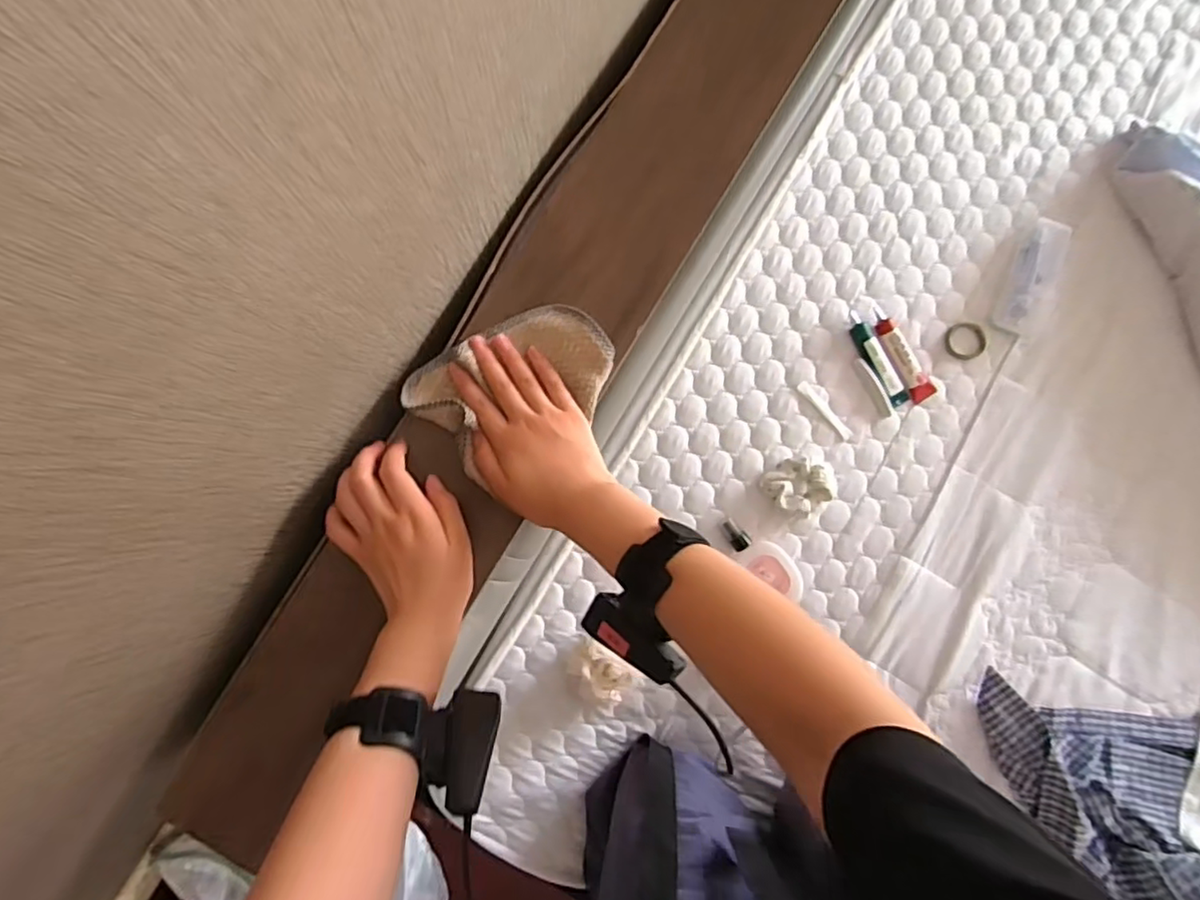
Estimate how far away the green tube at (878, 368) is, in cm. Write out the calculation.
Edges: (853, 321), (901, 406)
Physical span ≈ 11.7 cm
Span in the image = √((901 − 853)² + (406 − 321)²) = 98 px
Focal length ≈ 640 px
Depth = focal length × physical span ÷ span in the image = 640 × 11.7 ÷ 98 = 76.4 cm
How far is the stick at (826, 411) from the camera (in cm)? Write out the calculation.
Edges: (799, 383), (851, 437)
Physical span ≈ 8.9 cm
Span in the image = √((851 − 799)² + (437 − 383)²) = 75 px
Depth = focal length × physical span ÷ span in the image = 640 × 8.9 ÷ 75 = 75.9 cm
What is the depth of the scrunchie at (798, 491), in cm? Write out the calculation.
Edges: (759, 486), (837, 486)
Physical span ≈ 9.0 cm
Span in the image = 837 − 759 = 78 px
Depth = focal length × physical span ÷ span in the image = 640 × 9.0 ÷ 78 = 73.8 cm
